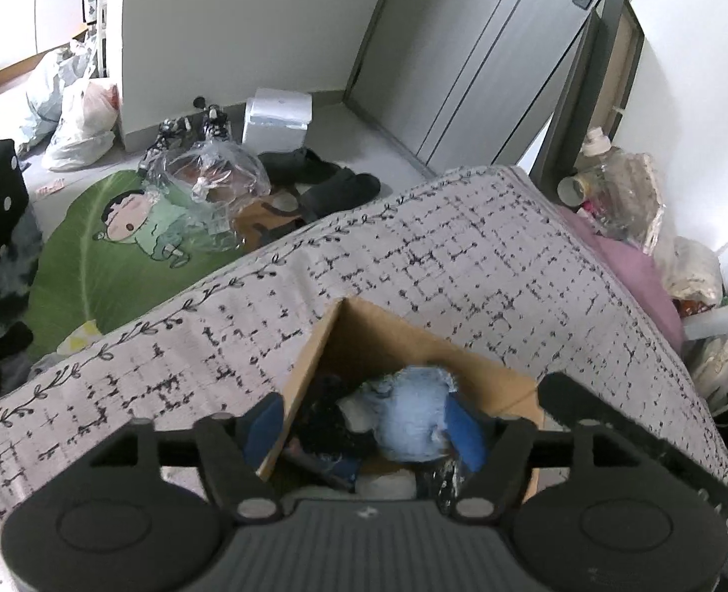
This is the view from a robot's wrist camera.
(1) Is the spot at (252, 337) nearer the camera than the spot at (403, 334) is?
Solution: No.
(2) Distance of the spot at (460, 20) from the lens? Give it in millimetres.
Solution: About 923 millimeters.
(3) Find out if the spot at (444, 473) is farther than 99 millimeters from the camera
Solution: Yes.
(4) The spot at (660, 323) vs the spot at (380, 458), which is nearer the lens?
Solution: The spot at (380, 458).
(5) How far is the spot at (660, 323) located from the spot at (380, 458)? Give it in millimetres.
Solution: About 589 millimeters.
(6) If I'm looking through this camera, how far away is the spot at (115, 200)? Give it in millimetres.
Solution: About 828 millimeters.
